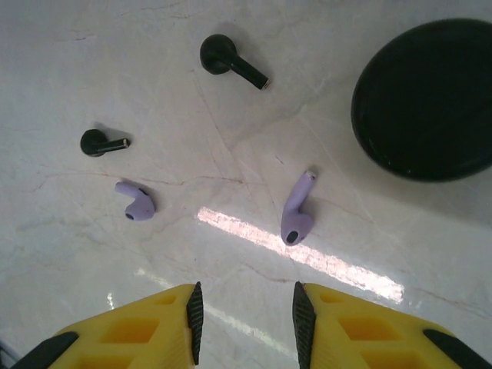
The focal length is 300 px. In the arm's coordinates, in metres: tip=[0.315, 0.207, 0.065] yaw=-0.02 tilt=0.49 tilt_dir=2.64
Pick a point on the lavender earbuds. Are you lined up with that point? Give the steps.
Lavender earbuds: pixel (297, 212)
Going straight down, the gripper lands at: (287, 247)
Gap right in the picture ~ 0.001 m
Gap up in the picture ~ 0.013 m
Picture right, in the arm's axes = (cos(yaw), sin(yaw)) = (cos(-0.02), sin(-0.02)) = (1.000, -0.020)
Picture up, in the arm's axes = (-sin(yaw), cos(yaw)) = (0.020, 1.000)
Move = gap right * picture right + gap up * picture up = 0.001 * (1.000, -0.020) + 0.013 * (0.020, 1.000) = (0.001, 0.013) m
Goal = tip + move = (0.315, 0.207) + (0.001, 0.013) = (0.316, 0.220) m
Length of the move = sqrt(0.001**2 + 0.013**2) = 0.013 m
Lined up (within 0.02 m)? 0.013 < 0.02, so yes
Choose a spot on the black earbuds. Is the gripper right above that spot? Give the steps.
Black earbuds: pixel (231, 61)
Going straight down, the gripper lands at: (287, 247)
Gap right in the picture ~ -0.027 m
Gap up in the picture ~ 0.075 m
Picture right, in the arm's axes = (cos(yaw), sin(yaw)) = (cos(-0.02), sin(-0.02)) = (1.000, -0.020)
Picture up, in the arm's axes = (-sin(yaw), cos(yaw)) = (0.020, 1.000)
Move = gap right * picture right + gap up * picture up = -0.027 * (1.000, -0.020) + 0.075 * (0.020, 1.000) = (-0.025, 0.076) m
Goal = tip + move = (0.315, 0.207) + (-0.025, 0.076) = (0.290, 0.283) m
Length of the move = sqrt((-0.025)**2 + 0.076**2) = 0.080 m
Lined up (within 0.02 m)? 0.080 >= 0.02, so no
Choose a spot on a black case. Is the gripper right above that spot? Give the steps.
Black case: pixel (430, 100)
Going straight down, the gripper lands at: (287, 247)
Gap right in the picture ~ 0.045 m
Gap up in the picture ~ 0.059 m
Picture right, in the arm's axes = (cos(yaw), sin(yaw)) = (cos(-0.02), sin(-0.02)) = (1.000, -0.020)
Picture up, in the arm's axes = (-sin(yaw), cos(yaw)) = (0.020, 1.000)
Move = gap right * picture right + gap up * picture up = 0.045 * (1.000, -0.020) + 0.059 * (0.020, 1.000) = (0.046, 0.058) m
Goal = tip + move = (0.315, 0.207) + (0.046, 0.058) = (0.361, 0.265) m
Length of the move = sqrt(0.046**2 + 0.058**2) = 0.074 m
Lined up (within 0.02 m)? 0.074 >= 0.02, so no
